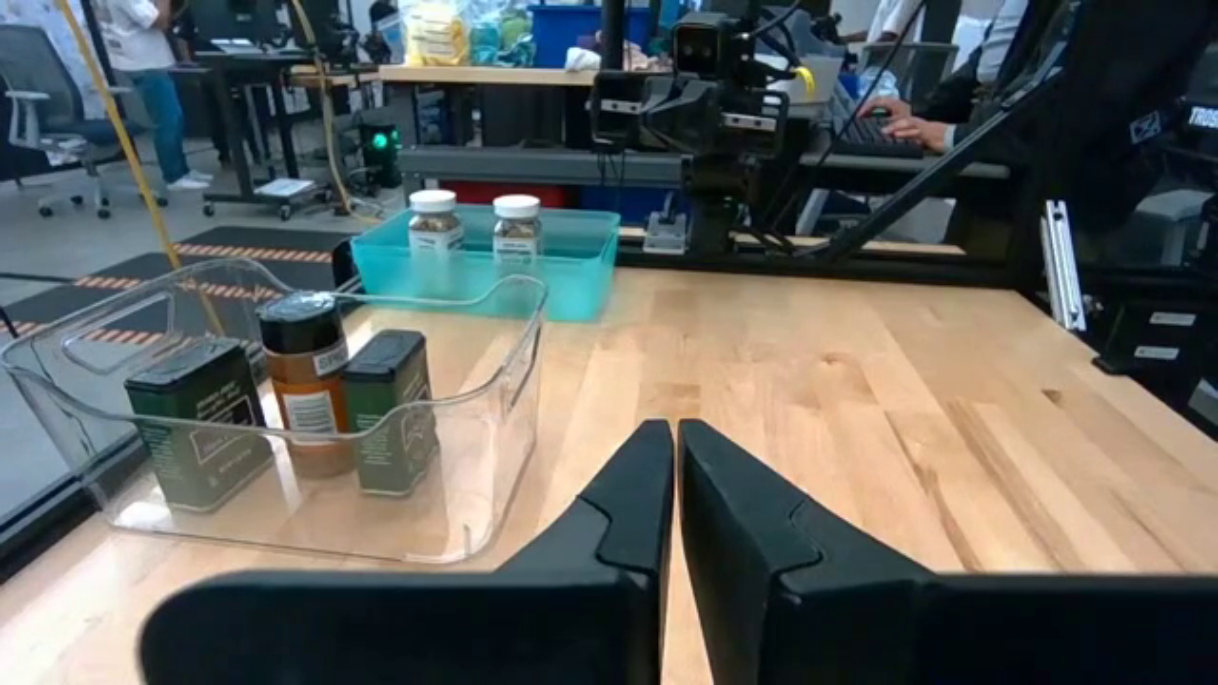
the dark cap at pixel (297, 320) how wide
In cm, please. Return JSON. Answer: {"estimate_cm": 4.2}
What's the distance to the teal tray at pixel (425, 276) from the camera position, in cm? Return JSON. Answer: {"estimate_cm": 61.2}
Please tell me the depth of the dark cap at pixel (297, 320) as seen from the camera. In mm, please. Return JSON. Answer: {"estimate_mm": 343}
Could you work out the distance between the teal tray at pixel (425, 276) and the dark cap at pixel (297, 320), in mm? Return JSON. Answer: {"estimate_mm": 275}
